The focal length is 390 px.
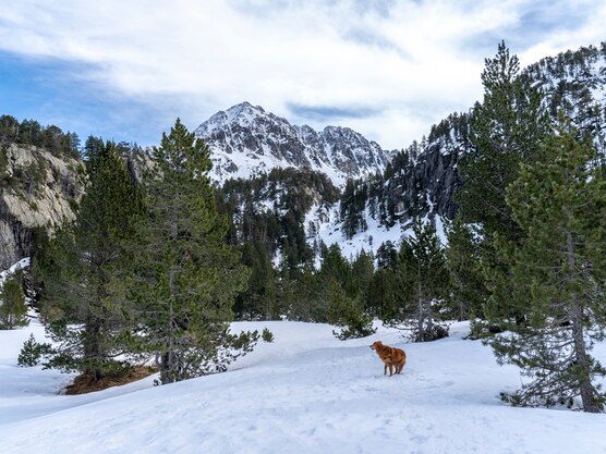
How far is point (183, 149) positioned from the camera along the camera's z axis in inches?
674

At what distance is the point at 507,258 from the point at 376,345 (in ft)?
19.9

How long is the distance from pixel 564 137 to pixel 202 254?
1420cm

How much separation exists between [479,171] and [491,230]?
2.75m

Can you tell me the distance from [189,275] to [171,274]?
115 centimetres

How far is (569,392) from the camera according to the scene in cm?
917

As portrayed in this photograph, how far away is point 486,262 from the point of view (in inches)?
375

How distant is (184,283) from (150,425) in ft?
23.4

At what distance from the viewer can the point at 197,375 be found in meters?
17.7

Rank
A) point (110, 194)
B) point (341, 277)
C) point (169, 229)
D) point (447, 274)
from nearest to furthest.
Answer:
1. point (169, 229)
2. point (110, 194)
3. point (447, 274)
4. point (341, 277)

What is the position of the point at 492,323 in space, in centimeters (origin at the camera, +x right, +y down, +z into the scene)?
(437, 224, 901)

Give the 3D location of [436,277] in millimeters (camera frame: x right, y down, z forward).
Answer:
(7952, 2988, 23232)

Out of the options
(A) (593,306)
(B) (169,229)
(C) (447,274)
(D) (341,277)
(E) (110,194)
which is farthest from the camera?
(D) (341,277)

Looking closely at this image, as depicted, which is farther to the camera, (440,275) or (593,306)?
(440,275)

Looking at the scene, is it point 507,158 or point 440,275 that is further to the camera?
point 440,275

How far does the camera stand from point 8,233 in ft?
260

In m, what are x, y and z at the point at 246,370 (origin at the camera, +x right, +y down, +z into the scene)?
(-2.43, 6.22, 16.93)

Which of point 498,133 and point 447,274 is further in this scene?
point 447,274

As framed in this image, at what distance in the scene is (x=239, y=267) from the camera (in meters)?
18.8

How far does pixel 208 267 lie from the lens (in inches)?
717

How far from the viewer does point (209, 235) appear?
57.5 feet

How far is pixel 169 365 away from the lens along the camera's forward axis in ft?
53.9

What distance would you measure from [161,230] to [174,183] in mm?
2062
